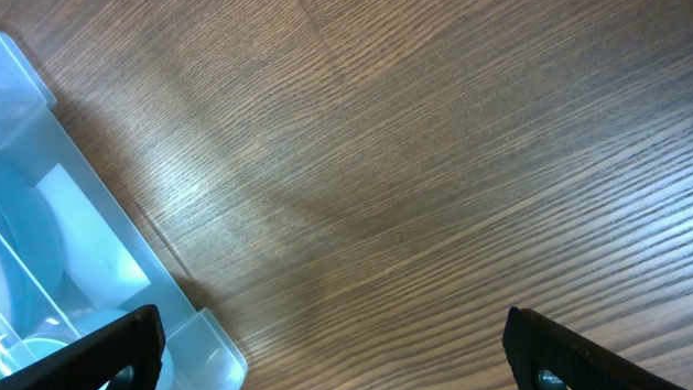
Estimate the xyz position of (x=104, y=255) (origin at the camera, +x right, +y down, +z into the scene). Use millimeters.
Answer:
(-205, 51, 297)

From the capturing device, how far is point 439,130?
23.5cm

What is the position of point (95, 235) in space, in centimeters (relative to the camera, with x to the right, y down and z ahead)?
(-21.0, 3.4, 29.4)

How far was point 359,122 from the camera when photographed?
0.243 meters

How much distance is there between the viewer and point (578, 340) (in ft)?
0.238

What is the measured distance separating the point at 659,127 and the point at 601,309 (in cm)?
12.3

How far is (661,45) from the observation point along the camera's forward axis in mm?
204

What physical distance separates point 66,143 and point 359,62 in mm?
244

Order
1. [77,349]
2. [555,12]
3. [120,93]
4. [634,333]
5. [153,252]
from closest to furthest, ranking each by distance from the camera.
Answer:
[77,349] → [555,12] → [634,333] → [120,93] → [153,252]

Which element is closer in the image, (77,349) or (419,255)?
(77,349)

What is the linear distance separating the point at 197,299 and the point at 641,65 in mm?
351

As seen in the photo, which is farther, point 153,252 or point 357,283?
point 153,252

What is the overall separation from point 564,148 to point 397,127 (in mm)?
106

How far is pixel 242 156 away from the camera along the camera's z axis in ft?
0.863

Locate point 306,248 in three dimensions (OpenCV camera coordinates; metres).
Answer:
(-0.030, 0.040, 0.271)

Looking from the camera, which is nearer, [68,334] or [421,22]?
[421,22]

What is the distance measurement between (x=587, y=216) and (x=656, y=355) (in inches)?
4.36

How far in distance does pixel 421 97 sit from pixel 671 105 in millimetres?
145

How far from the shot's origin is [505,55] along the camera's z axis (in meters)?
0.219

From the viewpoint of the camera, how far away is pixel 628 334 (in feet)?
0.803

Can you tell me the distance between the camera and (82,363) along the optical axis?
64 mm

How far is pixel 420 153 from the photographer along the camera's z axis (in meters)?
0.241

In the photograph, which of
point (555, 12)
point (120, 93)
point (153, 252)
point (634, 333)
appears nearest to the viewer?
point (555, 12)
